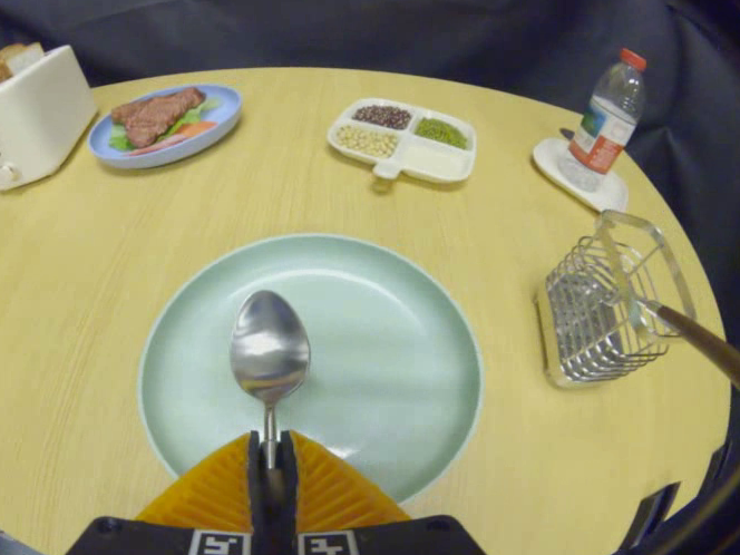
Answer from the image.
Report the depth value at the spoon seen at x=270, y=354.
=> 16.7 centimetres
Which is farther from the spot the photo was taken from, the spot at pixel x=227, y=33 or the pale green plate seen at x=405, y=406?
=> the spot at pixel x=227, y=33
From the camera's point of view, is the tabletop seen at x=26, y=318 more than 8 centimetres away?
=> yes
